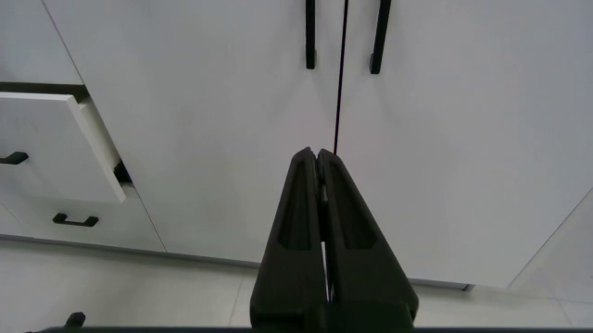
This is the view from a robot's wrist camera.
**Question:** How far away from the viewer does the cupboard doors at 445,139 sit? Spell it out.
**Answer:** Forty-one centimetres.

**Question:** Looking at this photo, what's the depth of the point at 523,65? Spell it out.
**Answer:** Thirty-three centimetres.

**Question:** What's the depth of the point at 63,43 in this frame? Spell it out.
**Answer:** Forty-one centimetres.

**Question:** What's the spatial distance between the point at 523,65 and the cupboard doors at 445,139? Spell it out.
**Answer:** Twelve centimetres.

**Question:** I'd like the distance from the camera to the point at 469,13. Spell it out.
**Answer:** Thirty-one centimetres.

**Question:** Is the camera more than 100 centimetres away from the point at 246,269? (Y/N)
**Answer:** N.

